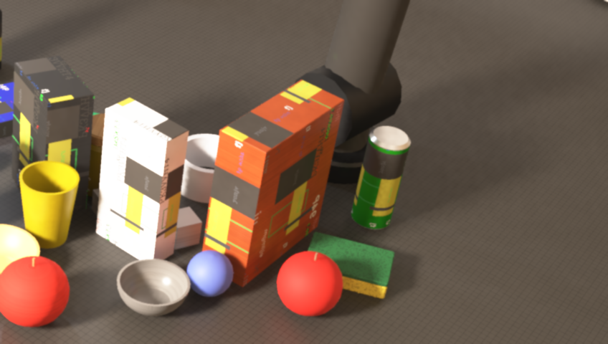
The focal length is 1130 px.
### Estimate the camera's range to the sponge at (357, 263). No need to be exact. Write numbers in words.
one hundred thirty-eight centimetres

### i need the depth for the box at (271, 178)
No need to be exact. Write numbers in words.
one hundred twenty-eight centimetres

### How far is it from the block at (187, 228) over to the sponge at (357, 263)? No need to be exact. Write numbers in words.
twenty-one centimetres

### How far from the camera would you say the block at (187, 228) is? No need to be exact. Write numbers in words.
one hundred thirty-seven centimetres

